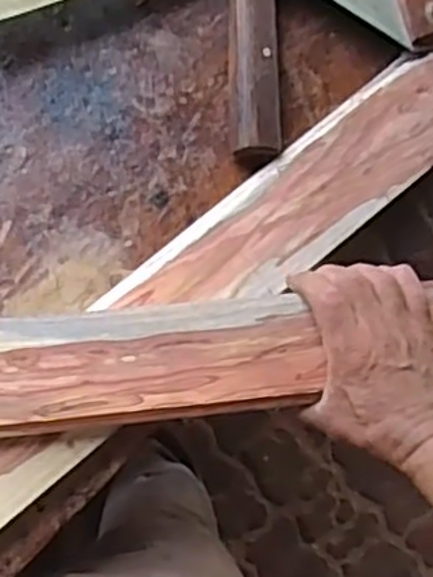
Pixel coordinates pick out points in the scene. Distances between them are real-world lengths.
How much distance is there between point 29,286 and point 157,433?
0.601 meters

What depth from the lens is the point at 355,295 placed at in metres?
0.568

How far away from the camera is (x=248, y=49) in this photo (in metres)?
0.614

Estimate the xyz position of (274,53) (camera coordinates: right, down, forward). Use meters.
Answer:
(0.043, -0.178, 0.617)

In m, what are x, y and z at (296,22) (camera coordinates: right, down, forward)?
(0.062, -0.210, 0.647)

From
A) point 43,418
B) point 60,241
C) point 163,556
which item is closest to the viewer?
point 43,418

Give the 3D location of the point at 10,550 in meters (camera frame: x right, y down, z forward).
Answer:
(-0.150, 0.191, 0.564)

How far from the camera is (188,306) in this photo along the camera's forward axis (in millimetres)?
564

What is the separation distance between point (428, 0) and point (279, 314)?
0.900 ft

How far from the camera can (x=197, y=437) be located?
1349mm

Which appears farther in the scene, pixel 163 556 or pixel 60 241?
pixel 163 556

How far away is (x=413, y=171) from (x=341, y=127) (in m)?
0.067

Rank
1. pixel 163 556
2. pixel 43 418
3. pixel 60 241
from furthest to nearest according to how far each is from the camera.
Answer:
pixel 163 556 → pixel 60 241 → pixel 43 418

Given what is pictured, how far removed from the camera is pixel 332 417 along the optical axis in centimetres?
56.6

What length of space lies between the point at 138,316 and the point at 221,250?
0.086 meters

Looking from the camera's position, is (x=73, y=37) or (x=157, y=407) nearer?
(x=157, y=407)

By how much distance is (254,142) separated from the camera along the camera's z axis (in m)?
0.608

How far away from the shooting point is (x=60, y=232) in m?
0.593

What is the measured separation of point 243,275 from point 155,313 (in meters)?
0.080

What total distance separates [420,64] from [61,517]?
0.447 meters

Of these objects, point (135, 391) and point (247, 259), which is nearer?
point (135, 391)

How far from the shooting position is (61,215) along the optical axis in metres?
0.594

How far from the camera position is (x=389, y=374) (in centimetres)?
54.7
